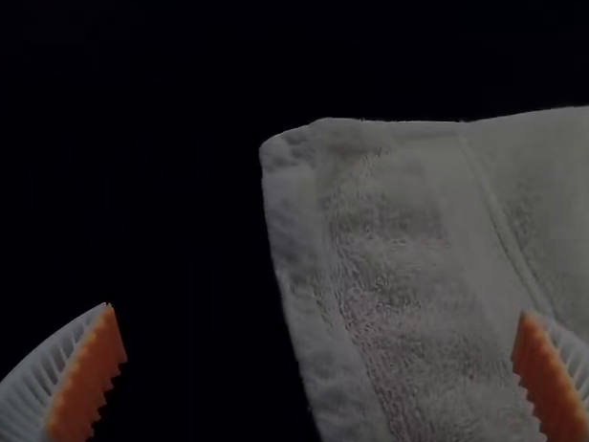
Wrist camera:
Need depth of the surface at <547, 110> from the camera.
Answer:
22.2 cm.
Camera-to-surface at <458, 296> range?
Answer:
16.6 cm.
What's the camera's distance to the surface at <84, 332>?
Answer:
10.5 cm.
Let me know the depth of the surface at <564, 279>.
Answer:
17.1 cm.
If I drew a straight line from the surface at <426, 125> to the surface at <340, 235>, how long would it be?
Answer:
6.7 cm.
